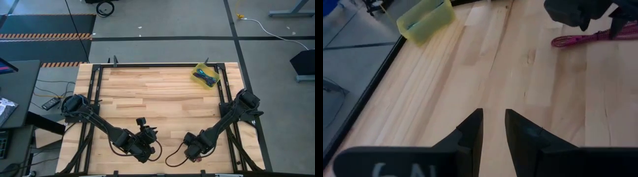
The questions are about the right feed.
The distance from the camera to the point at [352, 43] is 321.9cm.
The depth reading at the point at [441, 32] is 53.1cm.
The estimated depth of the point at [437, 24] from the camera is 52.7cm.
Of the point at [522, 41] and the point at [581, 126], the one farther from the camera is the point at [522, 41].
